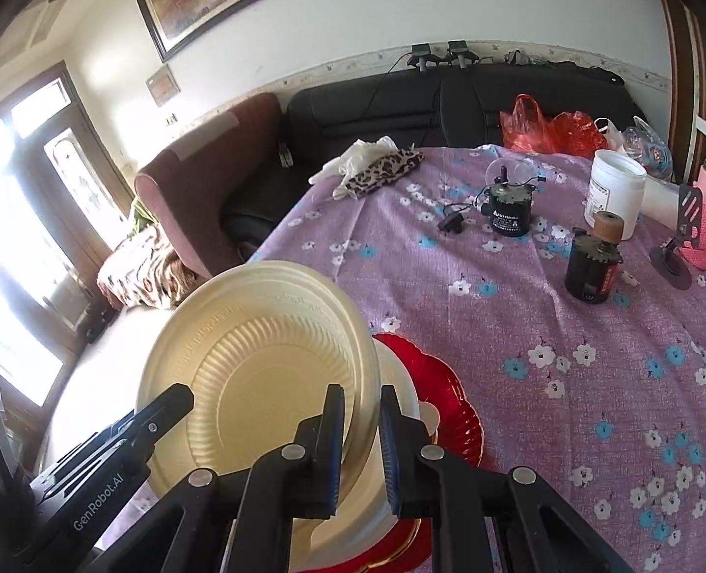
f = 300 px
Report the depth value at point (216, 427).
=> Around 15.9 centimeters
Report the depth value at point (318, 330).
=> Around 16.1 centimeters
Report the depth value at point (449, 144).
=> Around 117.8 centimeters
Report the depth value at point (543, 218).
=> Around 35.7 centimeters
